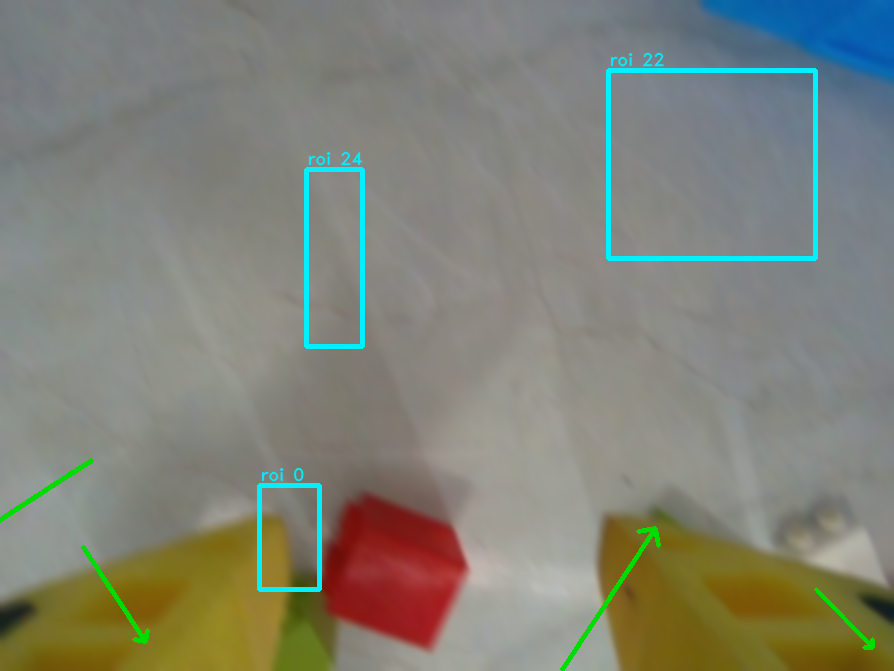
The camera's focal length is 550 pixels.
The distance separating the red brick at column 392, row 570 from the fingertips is four inches.
